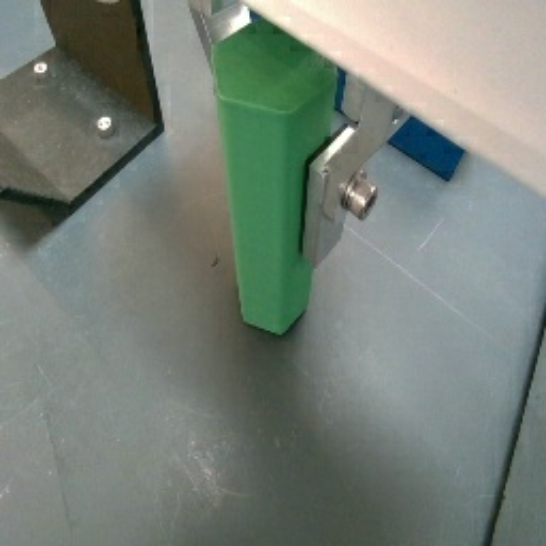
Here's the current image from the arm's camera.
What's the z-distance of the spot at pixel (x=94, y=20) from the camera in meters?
Roughly 0.213 m
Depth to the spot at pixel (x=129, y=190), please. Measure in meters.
Roughly 0.215 m
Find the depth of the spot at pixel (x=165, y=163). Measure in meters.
Roughly 0.226 m
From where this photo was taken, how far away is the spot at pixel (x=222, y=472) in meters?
Roughly 0.148 m
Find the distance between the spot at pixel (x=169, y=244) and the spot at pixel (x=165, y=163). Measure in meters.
Roughly 0.053 m
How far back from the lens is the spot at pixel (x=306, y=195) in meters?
Roughly 0.128 m
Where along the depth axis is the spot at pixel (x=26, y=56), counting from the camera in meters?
Roughly 0.271 m
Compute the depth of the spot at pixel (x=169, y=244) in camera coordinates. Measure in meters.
Roughly 0.198 m
